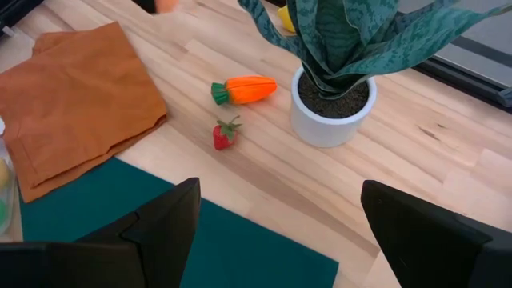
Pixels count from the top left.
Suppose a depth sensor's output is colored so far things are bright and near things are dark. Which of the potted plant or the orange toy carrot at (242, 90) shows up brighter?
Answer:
the orange toy carrot
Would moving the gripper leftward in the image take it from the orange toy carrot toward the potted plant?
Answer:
no
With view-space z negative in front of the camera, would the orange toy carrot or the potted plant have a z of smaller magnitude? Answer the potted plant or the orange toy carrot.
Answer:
the potted plant
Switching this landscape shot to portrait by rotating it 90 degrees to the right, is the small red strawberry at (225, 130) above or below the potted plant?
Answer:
above
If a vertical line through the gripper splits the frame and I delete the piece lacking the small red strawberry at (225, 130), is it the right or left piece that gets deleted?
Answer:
right
